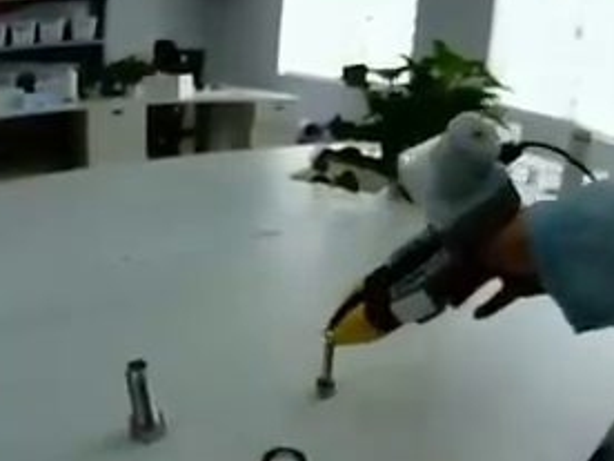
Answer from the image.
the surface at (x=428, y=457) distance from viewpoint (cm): 33.5
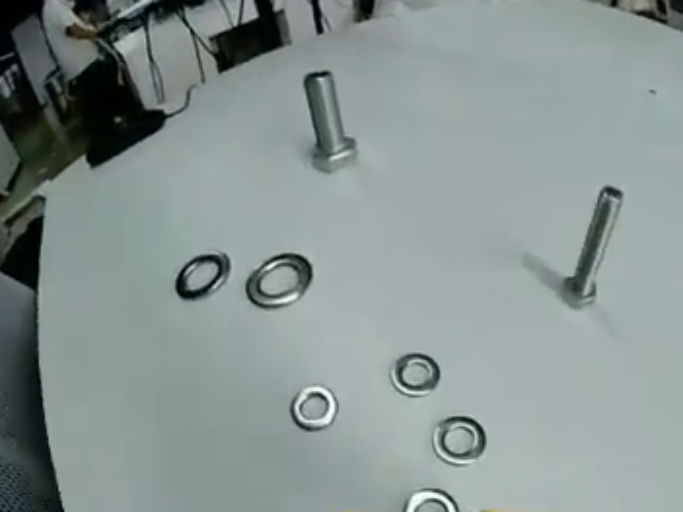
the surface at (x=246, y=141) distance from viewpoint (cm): 35.0
